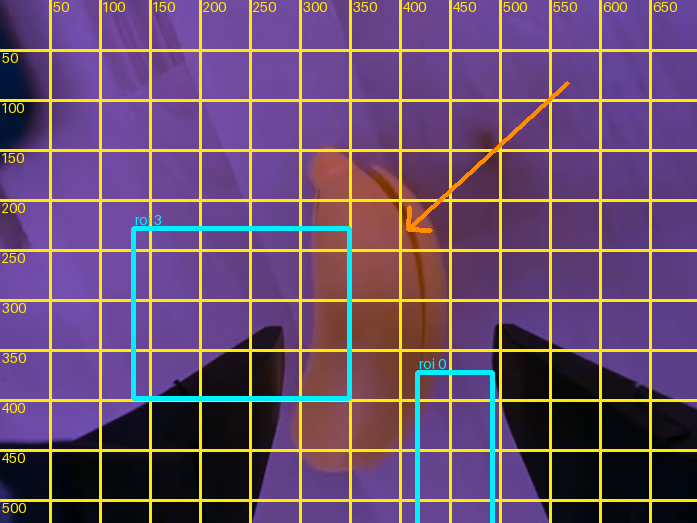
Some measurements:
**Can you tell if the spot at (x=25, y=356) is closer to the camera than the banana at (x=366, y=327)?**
no

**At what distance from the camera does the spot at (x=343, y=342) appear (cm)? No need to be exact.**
around 13 centimeters

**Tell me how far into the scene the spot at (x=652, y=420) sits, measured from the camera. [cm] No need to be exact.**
around 6 centimeters

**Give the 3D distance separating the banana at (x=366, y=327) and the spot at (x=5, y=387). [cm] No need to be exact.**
around 19 centimeters

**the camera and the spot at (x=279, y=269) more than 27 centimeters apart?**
no

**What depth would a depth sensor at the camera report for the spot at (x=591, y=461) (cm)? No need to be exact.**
around 7 centimeters

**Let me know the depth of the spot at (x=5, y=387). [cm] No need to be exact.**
around 21 centimeters

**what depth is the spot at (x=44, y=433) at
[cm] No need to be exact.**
around 21 centimeters

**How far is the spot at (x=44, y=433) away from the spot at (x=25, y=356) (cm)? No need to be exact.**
around 4 centimeters

